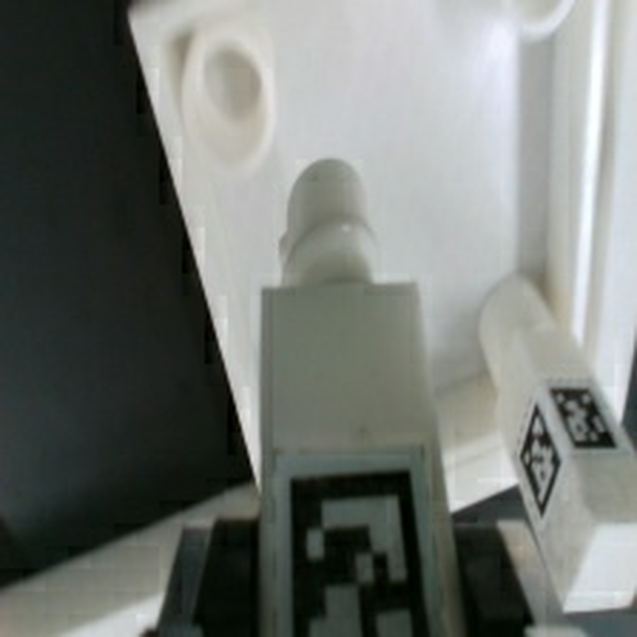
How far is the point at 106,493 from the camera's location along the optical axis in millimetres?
252

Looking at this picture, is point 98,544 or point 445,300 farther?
point 98,544

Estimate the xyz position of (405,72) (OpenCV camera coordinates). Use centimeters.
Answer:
(3.5, -5.7, 19.1)

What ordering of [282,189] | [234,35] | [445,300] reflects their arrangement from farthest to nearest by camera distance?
[445,300]
[282,189]
[234,35]

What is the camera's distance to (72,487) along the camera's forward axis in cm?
24.8

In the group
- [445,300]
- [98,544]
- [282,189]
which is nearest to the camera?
[282,189]

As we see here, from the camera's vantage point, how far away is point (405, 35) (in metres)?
0.185

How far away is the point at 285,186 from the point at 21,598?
0.212m

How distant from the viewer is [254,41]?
176 mm

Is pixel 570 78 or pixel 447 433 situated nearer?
pixel 570 78

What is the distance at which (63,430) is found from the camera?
0.234m

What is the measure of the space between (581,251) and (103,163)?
21.0 centimetres

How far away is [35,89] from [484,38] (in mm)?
181

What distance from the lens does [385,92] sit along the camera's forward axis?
19.2cm

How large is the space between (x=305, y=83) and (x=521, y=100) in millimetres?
97

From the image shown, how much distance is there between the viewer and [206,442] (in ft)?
0.816

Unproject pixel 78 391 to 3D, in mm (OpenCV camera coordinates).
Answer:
(-123, 22, 226)

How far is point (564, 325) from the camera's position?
22.1cm

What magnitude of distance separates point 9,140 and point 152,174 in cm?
5.4

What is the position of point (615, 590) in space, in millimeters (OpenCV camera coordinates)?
(110, 58, 168)

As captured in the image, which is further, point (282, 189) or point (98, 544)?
point (98, 544)

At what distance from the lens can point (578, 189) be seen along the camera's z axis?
0.646 ft
